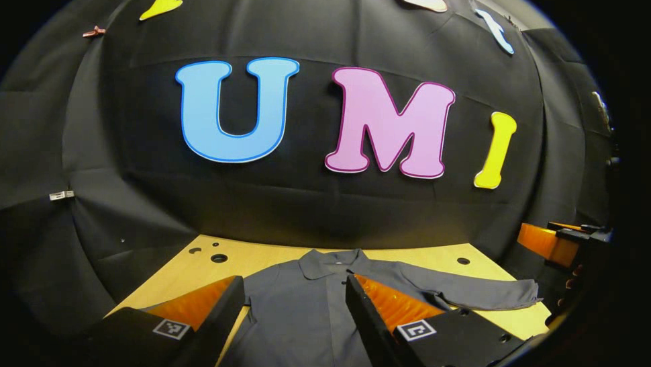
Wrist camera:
### When you look at this photo, can you tell me which of the two, the surface at (269, 175) or the surface at (286, 90), is positioned farther away from the camera that took it?
surface at (269, 175)

### When you look at this photo, can you tell me which of the two, the surface at (409, 222) or the surface at (219, 107), is positioned farther away from the camera that took it?
surface at (409, 222)

### When you look at this photo, can you tell me which of the two, the surface at (126, 212) or the surface at (334, 320), is positioned farther away from the camera that took it?
surface at (126, 212)

### Checking: how far is the surface at (171, 132) from my camera right now (cm)?
47.6

